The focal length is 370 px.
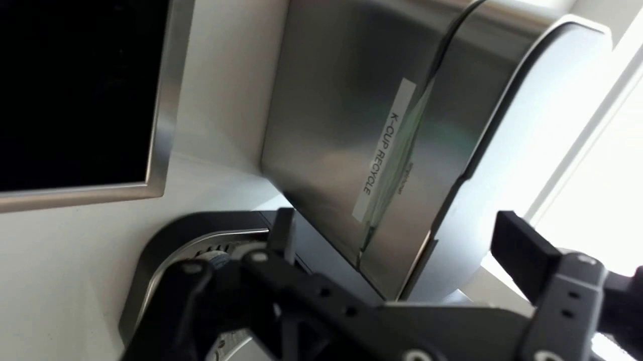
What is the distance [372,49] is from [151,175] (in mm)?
229

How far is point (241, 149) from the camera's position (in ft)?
1.307

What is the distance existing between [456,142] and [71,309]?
0.399 meters

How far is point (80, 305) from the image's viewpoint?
0.377m

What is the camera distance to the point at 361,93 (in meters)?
0.278

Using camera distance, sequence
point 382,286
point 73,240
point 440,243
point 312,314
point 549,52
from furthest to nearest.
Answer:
point 73,240, point 382,286, point 440,243, point 549,52, point 312,314

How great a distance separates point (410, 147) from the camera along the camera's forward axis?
0.814 ft

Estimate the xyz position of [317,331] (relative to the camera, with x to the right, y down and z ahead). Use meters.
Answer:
(-0.002, 0.034, 0.085)

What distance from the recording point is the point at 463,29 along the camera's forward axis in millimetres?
212

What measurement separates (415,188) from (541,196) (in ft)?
2.391

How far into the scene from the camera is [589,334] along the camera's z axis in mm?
78

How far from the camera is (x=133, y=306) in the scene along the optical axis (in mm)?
386

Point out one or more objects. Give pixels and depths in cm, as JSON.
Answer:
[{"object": "bin", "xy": [341, 110], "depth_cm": 29.9}]

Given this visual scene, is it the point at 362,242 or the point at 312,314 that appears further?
the point at 362,242

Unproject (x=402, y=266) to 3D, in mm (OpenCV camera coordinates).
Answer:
(56, 61, 268)

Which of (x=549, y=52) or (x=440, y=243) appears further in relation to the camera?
(x=440, y=243)

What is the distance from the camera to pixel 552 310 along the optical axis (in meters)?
0.086

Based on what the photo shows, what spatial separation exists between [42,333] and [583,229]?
3.078 ft
